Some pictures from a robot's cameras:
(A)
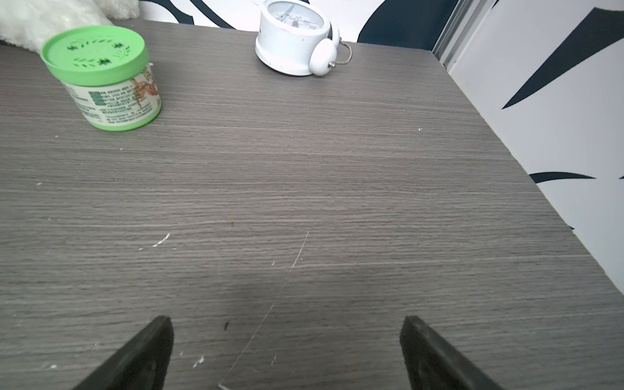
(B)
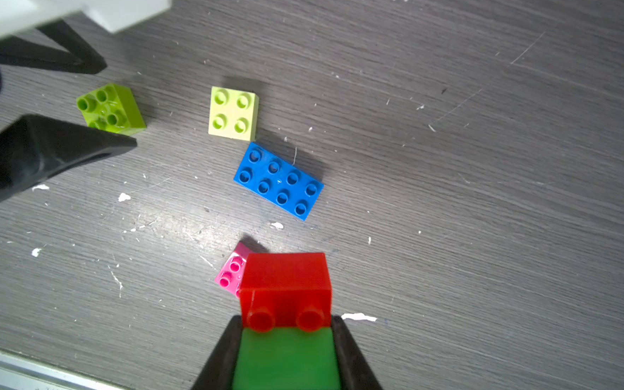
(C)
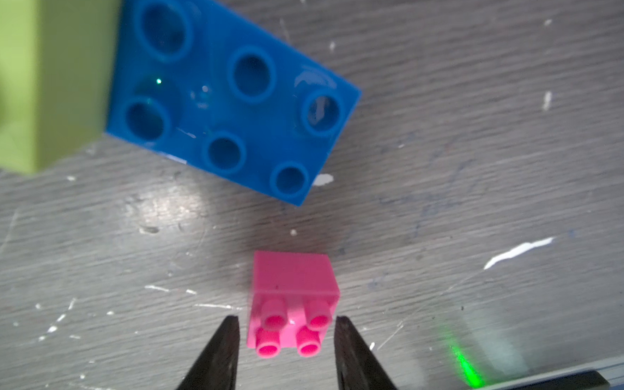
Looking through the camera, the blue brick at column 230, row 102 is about 0.048 meters away.
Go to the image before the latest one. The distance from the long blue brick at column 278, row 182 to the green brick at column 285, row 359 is 0.121 meters.
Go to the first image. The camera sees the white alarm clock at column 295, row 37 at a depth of 0.252 meters.
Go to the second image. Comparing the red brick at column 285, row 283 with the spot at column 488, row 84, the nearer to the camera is the red brick at column 285, row 283.
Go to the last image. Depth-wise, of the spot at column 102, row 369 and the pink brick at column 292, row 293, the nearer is the pink brick at column 292, row 293.
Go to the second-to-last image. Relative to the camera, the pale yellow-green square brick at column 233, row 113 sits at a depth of 0.168 meters.
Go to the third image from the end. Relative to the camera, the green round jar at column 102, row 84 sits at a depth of 0.160 meters.
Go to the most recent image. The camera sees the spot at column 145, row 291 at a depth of 0.095 meters.
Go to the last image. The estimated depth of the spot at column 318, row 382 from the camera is 0.158 meters.
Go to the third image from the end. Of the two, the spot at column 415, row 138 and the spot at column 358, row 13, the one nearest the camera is the spot at column 415, row 138.
